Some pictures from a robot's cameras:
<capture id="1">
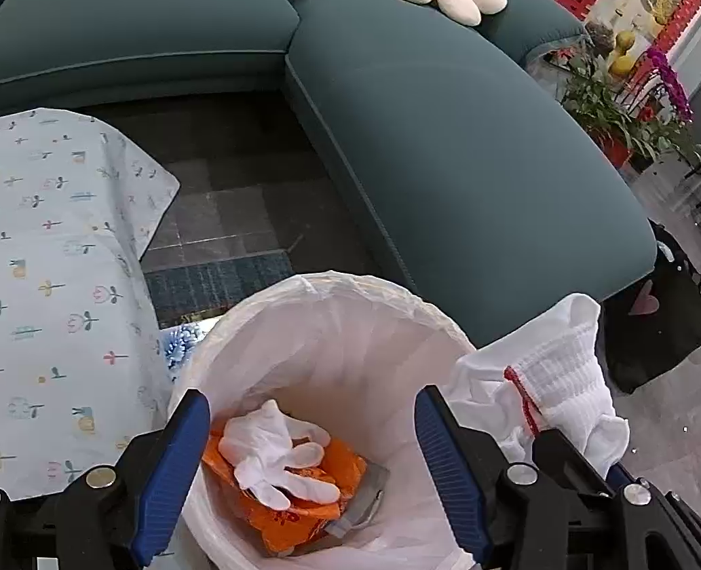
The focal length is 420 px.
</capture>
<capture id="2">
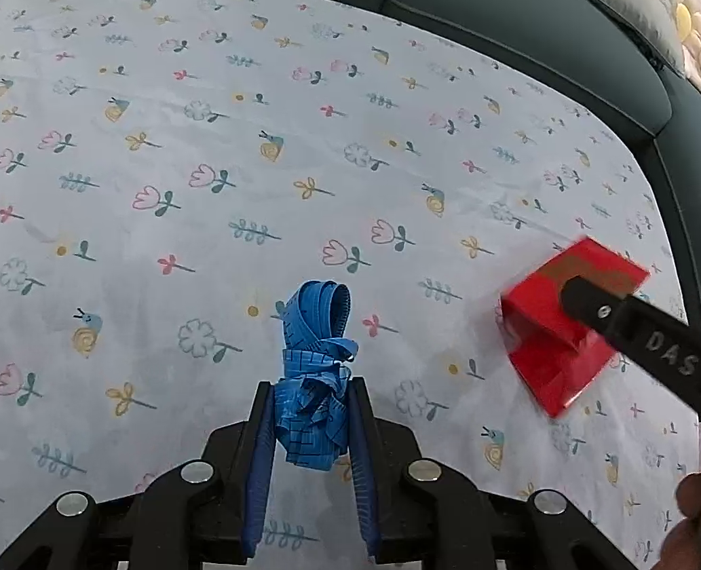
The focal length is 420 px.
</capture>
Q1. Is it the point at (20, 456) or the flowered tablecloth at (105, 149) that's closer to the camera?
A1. The point at (20, 456)

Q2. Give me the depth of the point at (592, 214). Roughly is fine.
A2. About 11 inches

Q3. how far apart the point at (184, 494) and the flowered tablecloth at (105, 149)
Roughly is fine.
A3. About 8 inches

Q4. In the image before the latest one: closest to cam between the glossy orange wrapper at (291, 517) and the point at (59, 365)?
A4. The point at (59, 365)

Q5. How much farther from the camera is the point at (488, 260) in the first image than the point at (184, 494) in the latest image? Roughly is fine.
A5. 19 inches

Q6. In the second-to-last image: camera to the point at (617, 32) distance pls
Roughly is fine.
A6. About 63 inches

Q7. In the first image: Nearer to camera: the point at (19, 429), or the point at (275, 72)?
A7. The point at (19, 429)

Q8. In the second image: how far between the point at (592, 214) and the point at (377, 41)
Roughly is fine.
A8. About 8 inches

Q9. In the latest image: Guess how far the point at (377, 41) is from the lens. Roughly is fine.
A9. About 12 inches

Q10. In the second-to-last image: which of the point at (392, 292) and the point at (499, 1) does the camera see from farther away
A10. The point at (499, 1)

